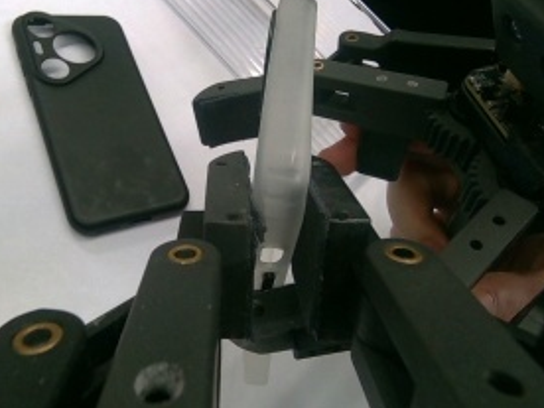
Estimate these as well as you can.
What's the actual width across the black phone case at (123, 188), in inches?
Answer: 2.9 in
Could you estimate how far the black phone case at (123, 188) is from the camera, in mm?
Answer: 262 mm
